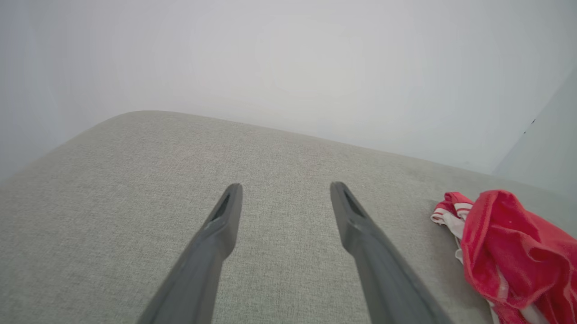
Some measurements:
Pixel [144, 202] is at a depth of 23.0 centimeters.
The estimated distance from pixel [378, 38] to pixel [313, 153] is 34.7 centimeters.
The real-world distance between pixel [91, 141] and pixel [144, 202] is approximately 18.1 centimeters.
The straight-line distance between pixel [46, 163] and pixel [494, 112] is 96.4 centimeters.
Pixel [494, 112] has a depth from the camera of 61.0 centimeters.
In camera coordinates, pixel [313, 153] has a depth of 37.1 centimeters.
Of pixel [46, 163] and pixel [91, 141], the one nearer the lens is pixel [46, 163].
